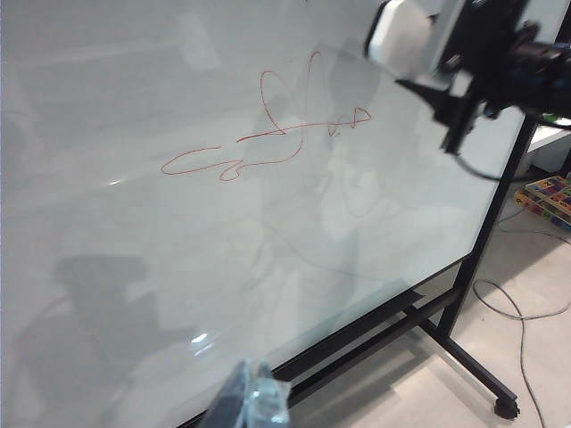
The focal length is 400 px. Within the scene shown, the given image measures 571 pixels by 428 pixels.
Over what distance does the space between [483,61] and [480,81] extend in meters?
0.017

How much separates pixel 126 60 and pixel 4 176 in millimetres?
146

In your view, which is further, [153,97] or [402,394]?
[402,394]

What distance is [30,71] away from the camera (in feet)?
1.078

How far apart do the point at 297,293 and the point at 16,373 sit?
1.302 ft

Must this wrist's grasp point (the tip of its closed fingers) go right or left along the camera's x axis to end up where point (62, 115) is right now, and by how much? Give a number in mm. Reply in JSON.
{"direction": "left", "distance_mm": 193}

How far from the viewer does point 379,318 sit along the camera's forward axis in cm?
88.7

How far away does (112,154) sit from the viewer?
0.397 m

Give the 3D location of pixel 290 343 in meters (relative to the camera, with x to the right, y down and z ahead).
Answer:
(-0.005, 0.239, 0.751)

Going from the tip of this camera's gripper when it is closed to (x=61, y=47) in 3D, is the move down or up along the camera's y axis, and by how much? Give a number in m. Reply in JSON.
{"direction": "up", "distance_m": 0.175}

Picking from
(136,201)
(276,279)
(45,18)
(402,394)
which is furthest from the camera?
(402,394)

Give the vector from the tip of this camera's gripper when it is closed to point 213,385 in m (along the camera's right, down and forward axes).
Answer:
(-0.121, 0.243, 0.574)

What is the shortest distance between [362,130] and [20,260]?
445 mm

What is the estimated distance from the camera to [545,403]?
127.2 centimetres

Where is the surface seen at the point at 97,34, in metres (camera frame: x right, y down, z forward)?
(-0.165, -0.153, 0.344)

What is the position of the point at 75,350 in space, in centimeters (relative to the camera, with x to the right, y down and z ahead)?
(-25.5, 15.9, 47.7)

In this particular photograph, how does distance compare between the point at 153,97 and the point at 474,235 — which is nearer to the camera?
the point at 153,97

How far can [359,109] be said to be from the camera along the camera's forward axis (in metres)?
0.565

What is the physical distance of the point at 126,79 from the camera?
373 millimetres

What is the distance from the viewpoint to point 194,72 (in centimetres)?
40.6

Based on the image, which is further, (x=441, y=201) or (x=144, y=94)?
(x=441, y=201)

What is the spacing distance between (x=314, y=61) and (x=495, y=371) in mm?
1302

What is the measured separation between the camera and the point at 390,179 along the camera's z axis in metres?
0.686

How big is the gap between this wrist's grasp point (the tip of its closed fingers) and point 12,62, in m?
0.346

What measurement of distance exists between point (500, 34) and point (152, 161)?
1.142 feet

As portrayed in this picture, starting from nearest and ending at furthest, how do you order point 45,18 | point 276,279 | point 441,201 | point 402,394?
point 45,18, point 276,279, point 441,201, point 402,394

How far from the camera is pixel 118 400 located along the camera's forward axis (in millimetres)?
555
